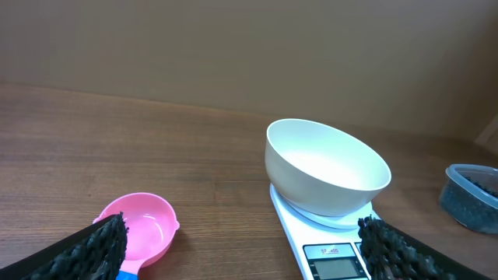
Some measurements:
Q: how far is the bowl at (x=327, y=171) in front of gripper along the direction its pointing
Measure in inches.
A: 10.6 in
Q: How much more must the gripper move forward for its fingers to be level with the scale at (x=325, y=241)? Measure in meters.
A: 0.145 m
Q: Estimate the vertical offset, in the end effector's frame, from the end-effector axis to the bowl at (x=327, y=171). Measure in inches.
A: down 5.8 in
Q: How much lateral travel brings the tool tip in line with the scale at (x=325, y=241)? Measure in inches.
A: right 3.6 in
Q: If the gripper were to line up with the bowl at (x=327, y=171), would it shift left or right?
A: right
